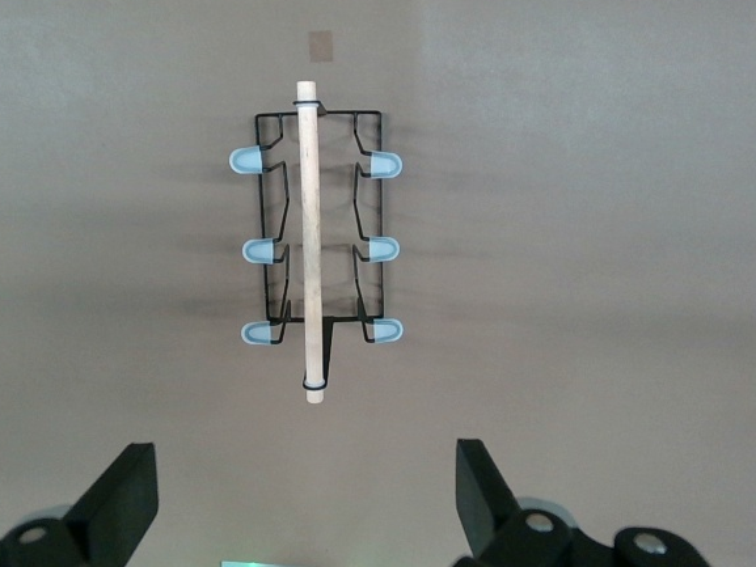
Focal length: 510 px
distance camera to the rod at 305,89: 377 mm
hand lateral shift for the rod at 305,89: left by 16 mm
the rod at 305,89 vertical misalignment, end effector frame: up by 168 mm
